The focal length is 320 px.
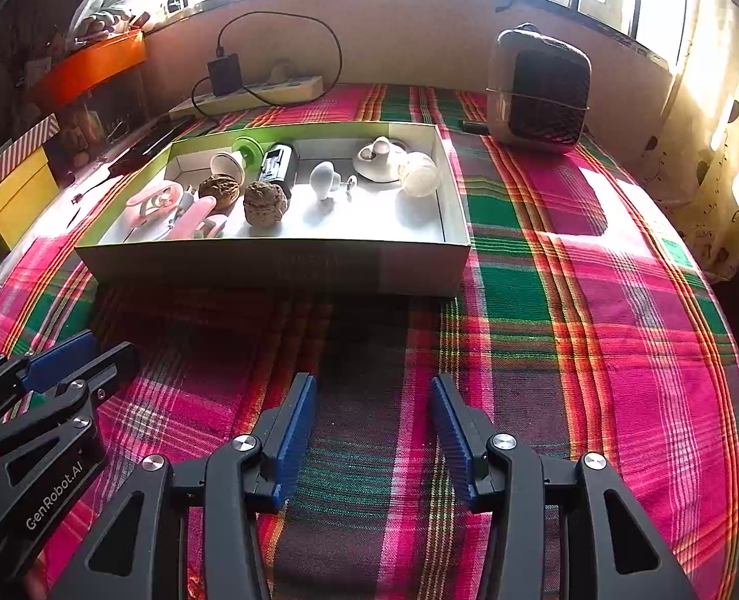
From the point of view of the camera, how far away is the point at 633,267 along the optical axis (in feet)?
0.569

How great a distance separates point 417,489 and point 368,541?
1.06 inches

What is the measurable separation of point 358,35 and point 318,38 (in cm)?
6.8

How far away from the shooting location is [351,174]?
22.9cm

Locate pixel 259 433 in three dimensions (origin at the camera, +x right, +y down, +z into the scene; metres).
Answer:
(-0.032, 0.039, 0.082)

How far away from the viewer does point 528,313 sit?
0.150m

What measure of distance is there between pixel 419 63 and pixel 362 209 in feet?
1.350

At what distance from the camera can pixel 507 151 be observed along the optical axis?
0.278 m

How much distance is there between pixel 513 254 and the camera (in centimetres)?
17.8

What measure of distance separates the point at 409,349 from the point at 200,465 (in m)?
0.098

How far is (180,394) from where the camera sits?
0.403 ft

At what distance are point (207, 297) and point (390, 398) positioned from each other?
0.363ft

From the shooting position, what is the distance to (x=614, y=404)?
114 millimetres

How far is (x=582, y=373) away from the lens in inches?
4.98

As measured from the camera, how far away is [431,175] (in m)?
0.196

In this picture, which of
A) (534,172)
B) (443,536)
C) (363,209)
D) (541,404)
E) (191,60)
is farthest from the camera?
(191,60)

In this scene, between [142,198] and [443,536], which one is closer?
[443,536]

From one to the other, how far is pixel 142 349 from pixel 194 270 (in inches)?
2.08

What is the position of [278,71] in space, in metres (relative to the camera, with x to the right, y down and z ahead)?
(-0.142, -0.359, 0.384)

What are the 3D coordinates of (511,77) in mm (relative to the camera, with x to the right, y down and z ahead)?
(134, -212, 222)

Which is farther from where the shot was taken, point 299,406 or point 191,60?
point 191,60

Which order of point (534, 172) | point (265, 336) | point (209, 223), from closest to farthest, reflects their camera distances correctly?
point (265, 336) → point (209, 223) → point (534, 172)

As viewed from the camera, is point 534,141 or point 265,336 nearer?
point 265,336
